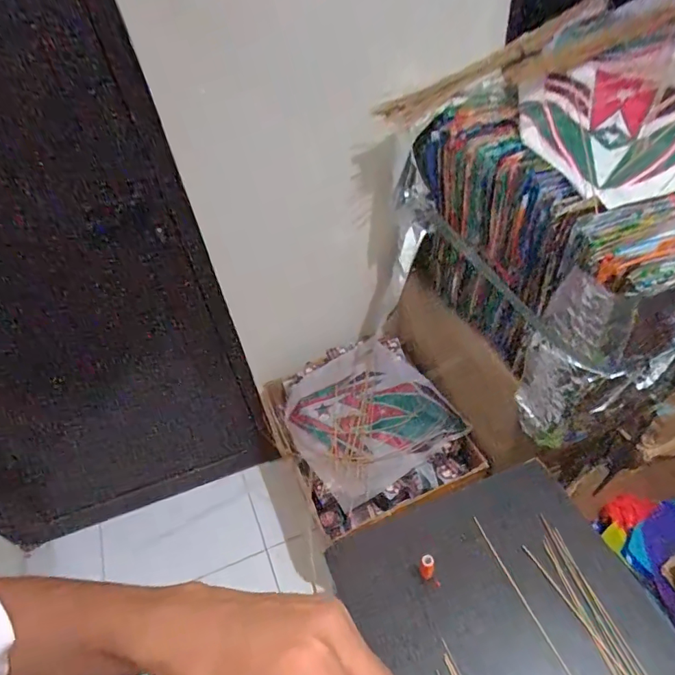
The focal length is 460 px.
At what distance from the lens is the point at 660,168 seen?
0.735 m

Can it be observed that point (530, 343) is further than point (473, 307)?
No

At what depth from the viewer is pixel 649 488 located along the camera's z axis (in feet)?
3.909

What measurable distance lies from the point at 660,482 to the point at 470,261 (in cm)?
85.8

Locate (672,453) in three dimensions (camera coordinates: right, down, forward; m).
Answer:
(0.922, 0.323, 1.170)

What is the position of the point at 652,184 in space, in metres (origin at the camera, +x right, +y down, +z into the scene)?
(0.476, -0.220, 0.714)

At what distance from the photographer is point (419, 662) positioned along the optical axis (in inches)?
21.39

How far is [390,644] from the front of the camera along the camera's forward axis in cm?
56.8

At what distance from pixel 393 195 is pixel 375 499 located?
716mm

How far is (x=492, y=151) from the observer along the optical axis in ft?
2.682

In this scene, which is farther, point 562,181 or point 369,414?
point 369,414

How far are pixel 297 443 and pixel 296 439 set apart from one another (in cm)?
1.3

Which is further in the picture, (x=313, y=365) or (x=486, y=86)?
(x=313, y=365)

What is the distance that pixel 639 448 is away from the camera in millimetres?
1075

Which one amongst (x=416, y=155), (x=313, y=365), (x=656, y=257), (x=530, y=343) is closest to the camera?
(x=656, y=257)

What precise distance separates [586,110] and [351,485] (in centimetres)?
86.6

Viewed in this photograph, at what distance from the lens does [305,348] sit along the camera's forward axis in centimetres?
134.0

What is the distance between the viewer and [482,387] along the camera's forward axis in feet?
3.643

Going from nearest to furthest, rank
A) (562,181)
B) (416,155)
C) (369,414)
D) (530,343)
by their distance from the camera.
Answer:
(562,181), (530,343), (416,155), (369,414)

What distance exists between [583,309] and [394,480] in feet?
2.036

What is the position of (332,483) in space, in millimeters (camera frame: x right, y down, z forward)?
(-9, 361, 1080)

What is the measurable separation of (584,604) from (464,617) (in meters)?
0.171

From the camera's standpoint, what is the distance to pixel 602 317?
66.1 centimetres
